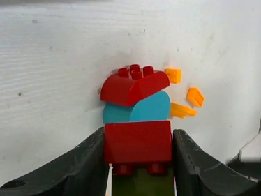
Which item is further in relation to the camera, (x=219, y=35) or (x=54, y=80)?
(x=219, y=35)

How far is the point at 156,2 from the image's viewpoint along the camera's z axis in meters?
0.277

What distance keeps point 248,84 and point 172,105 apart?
33.1cm

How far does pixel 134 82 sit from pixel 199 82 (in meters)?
0.183

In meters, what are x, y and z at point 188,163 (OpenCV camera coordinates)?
(0.020, 0.023, 0.093)

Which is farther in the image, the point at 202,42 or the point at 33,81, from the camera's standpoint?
the point at 202,42

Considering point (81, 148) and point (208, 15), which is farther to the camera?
point (208, 15)

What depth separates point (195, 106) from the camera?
1.267ft

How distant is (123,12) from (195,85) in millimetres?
172

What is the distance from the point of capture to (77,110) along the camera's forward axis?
0.226 meters

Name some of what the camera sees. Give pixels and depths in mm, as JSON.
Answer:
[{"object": "red rounded brick", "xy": [135, 82], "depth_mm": 226}]

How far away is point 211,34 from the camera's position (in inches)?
15.14

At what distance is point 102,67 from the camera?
0.238 meters

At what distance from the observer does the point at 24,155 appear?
0.197 metres

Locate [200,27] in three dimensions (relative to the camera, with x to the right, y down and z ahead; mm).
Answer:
(93, -93, 356)

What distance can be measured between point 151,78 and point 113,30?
0.053 metres

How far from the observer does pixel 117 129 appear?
13.5 cm

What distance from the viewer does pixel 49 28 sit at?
0.641 ft
